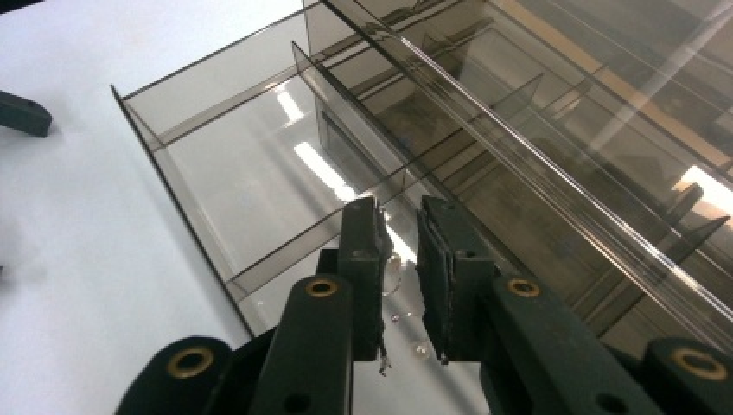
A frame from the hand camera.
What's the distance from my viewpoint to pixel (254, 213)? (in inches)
8.4in

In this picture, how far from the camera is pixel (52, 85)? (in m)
0.250m

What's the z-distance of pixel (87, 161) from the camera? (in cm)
22.5cm

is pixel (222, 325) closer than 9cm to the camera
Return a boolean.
false

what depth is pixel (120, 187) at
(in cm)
21.8cm

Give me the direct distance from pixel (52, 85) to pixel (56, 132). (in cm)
4.2cm

